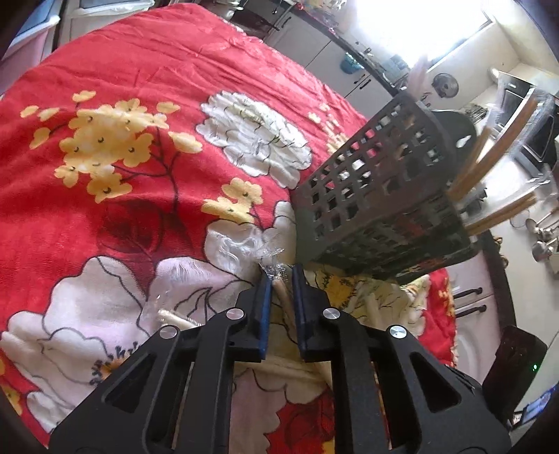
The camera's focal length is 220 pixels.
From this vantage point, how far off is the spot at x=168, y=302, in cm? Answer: 8.4 cm
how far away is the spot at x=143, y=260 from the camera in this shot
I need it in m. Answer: 0.085 m
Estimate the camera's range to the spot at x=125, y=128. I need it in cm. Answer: 9.6 cm
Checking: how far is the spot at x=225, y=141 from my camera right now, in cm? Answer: 14.9 cm
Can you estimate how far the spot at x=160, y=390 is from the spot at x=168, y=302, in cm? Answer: 5.0 cm
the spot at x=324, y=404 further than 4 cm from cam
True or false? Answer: True
